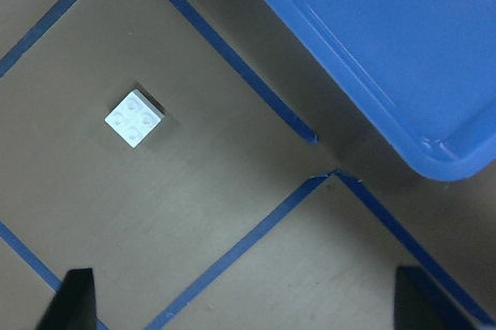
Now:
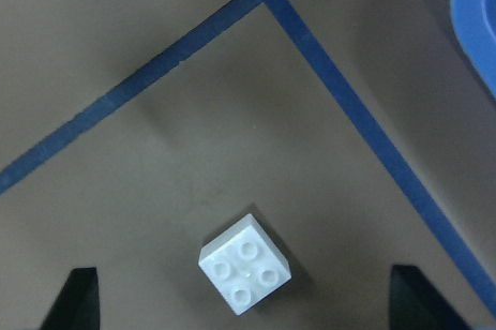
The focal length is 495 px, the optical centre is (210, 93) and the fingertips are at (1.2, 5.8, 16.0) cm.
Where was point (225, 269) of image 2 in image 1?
[121, 120]
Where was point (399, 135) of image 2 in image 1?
[219, 26]
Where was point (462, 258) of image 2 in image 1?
[269, 97]
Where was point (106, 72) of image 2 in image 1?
[32, 12]
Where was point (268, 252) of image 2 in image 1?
[144, 106]
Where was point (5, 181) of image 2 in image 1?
out of view
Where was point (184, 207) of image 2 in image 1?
[95, 90]
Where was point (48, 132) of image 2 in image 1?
[2, 55]
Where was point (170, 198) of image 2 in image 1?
[86, 86]
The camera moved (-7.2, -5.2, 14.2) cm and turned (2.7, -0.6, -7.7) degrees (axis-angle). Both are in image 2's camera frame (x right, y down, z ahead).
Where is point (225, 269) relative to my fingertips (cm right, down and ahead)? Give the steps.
In image 1: (121, 120)
Lens distortion: small
With the camera's turn undone = (121, 120) rotated by (-2.7, 0.6, 7.7) degrees = (122, 131)
Parallax in y = 131 - 269 = -138 px
Pixels from centre = 131 - 93 = 38 px
Depth = (focal length * move down - pixels from centre * move ahead) / parallax = (495 * (-5.2) - 38 * 14.2) / (-138) = (-2574 - 539.6) / (-138) = -3113.6 / (-138) = 22.6 cm
Right of the camera = (x - centre x) * depth / focal length = (225 - 210) * 22.6 / 495 = 0.7 cm
Down from the camera = (y - centre y) * depth / focal length = (269 - 93) * 22.6 / 495 = 8.0 cm
From the fingertips = (right, down, depth) - fingertips = (0.7, 8.0, 22.6) - (1.2, 5.8, 16.0) = (-0.5, 2.2, 6.6) cm
Between the fingers? no
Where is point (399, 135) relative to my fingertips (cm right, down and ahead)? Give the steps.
In image 1: (219, 26)
Lens distortion: small
With the camera's turn undone = (219, 26) rotated by (-2.7, 0.6, 7.7) degrees = (231, 52)
Parallax in x = 231 - 399 = -168 px
Pixels from centre = 231 - 210 = 21 px
Depth = (focal length * move right - pixels from centre * move ahead) / parallax = (495 * (-7.2) - 21 * 14.2) / (-168) = (-3564 - 298.2) / (-168) = -3862.2 / (-168) = 23.0 cm
Right of the camera = (x - centre x) * depth / focal length = (399 - 210) * 23.0 / 495 = 8.8 cm
Down from the camera = (y - centre y) * depth / focal length = (135 - 93) * 23.0 / 495 = 2.0 cm
From the fingertips = (right, down, depth) - fingertips = (8.8, 2.0, 23.0) - (1.2, 5.8, 16.0) = (7.6, -3.8, 7.0) cm
Between the fingers? no
